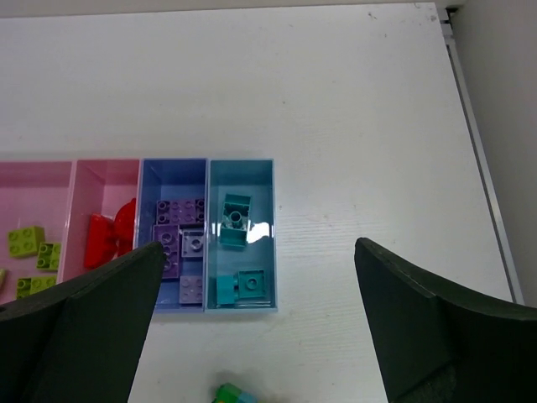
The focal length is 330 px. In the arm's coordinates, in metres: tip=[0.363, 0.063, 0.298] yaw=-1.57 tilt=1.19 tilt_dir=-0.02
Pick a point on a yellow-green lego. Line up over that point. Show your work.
Yellow-green lego: at (25, 239)
Spot straight below the gripper: (259, 287)
Error right in the image ≈ -0.279 m
Error up in the image ≈ 0.055 m
Image right, in the arm's axes = (cos(yaw), sin(yaw)) = (cos(-1.57), sin(-1.57)) = (0.001, -1.000)
Image up, in the arm's axes = (-sin(yaw), cos(yaw)) = (1.000, 0.001)
Move = error right × image right + error up × image up = -0.279 × (0.001, -1.000) + 0.055 × (1.000, 0.001) = (0.055, 0.279) m
Goal = tip + move = (0.363, 0.063) + (0.055, 0.279) = (0.418, 0.342) m
Length of the move = √(0.055² + 0.279²) = 0.284 m
Lined up already (within 0.02 m)? 0.284 ≥ 0.02, so no
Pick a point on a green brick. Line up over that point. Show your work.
Green brick: at (49, 251)
Spot straight below the gripper: (259, 287)
Error right in the image ≈ -0.250 m
Error up in the image ≈ 0.041 m
Image right, in the arm's axes = (cos(yaw), sin(yaw)) = (cos(-1.57), sin(-1.57)) = (0.001, -1.000)
Image up, in the arm's axes = (-sin(yaw), cos(yaw)) = (1.000, 0.001)
Move = error right × image right + error up × image up = -0.250 × (0.001, -1.000) + 0.041 × (1.000, 0.001) = (0.041, 0.250) m
Goal = tip + move = (0.363, 0.063) + (0.041, 0.250) = (0.404, 0.313) m
Length of the move = √(0.041² + 0.250²) = 0.253 m
Lined up already (within 0.02 m)? 0.253 ≥ 0.02, so no
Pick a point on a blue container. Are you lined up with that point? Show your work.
Blue container: at (241, 185)
Spot straight below the gripper: (259, 287)
Error right in the image ≈ -0.025 m
Error up in the image ≈ 0.131 m
Image right, in the arm's axes = (cos(yaw), sin(yaw)) = (cos(-1.57), sin(-1.57)) = (0.001, -1.000)
Image up, in the arm's axes = (-sin(yaw), cos(yaw)) = (1.000, 0.001)
Move = error right × image right + error up × image up = -0.025 × (0.001, -1.000) + 0.131 × (1.000, 0.001) = (0.131, 0.025) m
Goal = tip + move = (0.363, 0.063) + (0.131, 0.025) = (0.494, 0.088) m
Length of the move = √(0.131² + 0.025²) = 0.133 m
Lined up (within 0.02 m)? 0.133 ≥ 0.02, so no
